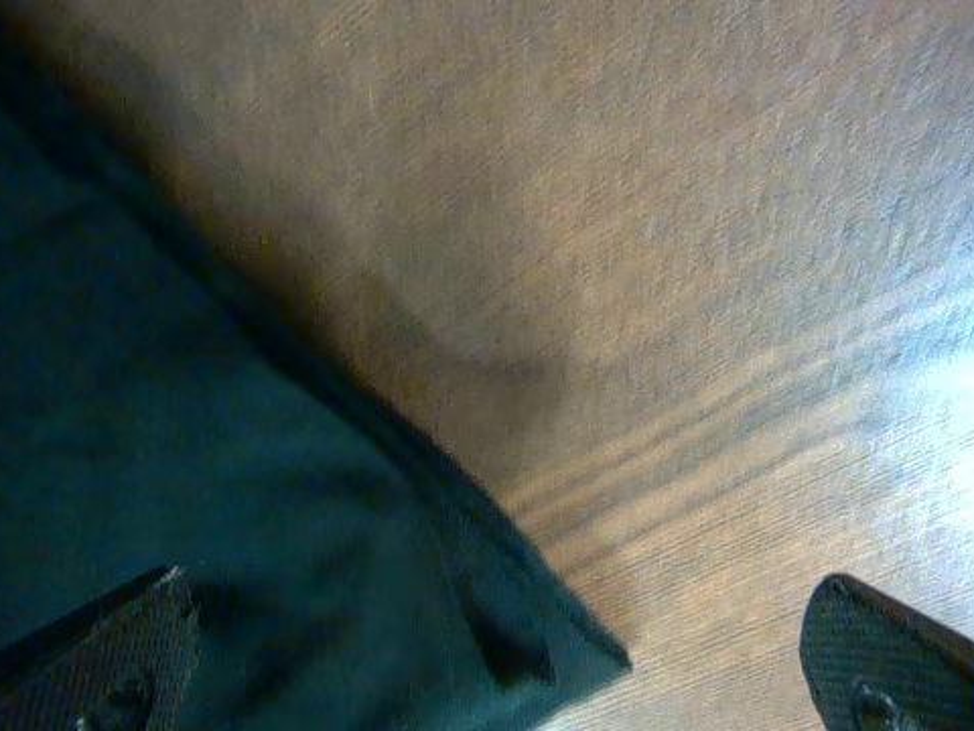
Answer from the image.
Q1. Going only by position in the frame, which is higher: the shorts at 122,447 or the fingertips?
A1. the shorts at 122,447

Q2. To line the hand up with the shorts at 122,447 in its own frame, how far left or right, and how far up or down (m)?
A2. 0.105 to the left and 0.026 down

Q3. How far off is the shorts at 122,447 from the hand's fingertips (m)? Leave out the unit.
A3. 0.136

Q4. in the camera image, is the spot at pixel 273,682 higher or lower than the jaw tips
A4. lower

